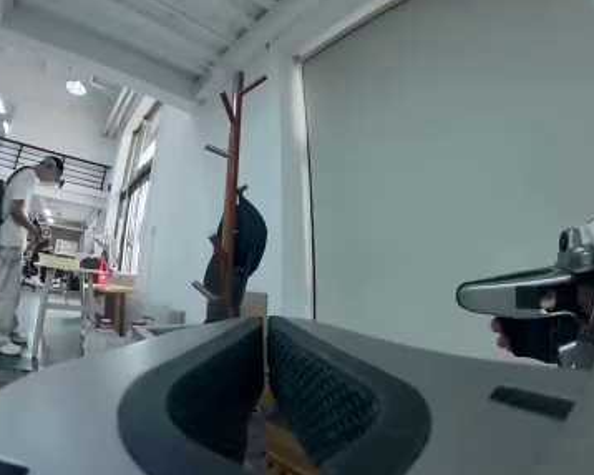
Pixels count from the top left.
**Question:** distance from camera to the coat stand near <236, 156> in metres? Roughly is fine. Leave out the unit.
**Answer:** 0.7

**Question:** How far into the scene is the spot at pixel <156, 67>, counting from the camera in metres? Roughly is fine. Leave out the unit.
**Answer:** 1.8

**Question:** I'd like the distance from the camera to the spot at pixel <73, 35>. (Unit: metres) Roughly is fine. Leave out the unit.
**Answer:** 1.2

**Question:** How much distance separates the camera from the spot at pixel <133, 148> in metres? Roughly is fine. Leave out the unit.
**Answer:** 4.7

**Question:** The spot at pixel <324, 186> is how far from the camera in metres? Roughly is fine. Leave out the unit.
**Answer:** 1.5

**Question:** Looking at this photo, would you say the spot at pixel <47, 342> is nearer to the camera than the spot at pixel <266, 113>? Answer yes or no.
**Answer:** No

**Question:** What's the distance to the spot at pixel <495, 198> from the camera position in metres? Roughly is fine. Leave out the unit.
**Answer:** 0.9

